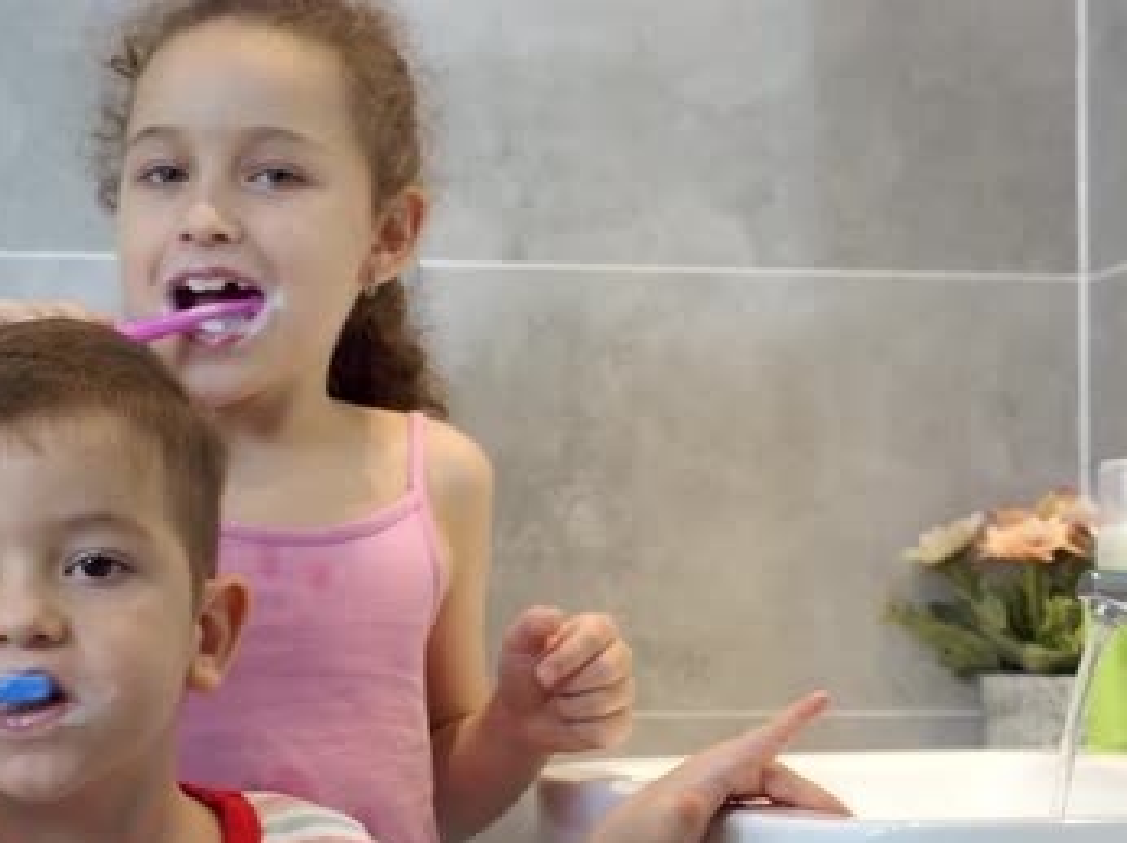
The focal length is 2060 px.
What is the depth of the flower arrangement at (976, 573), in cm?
152.2
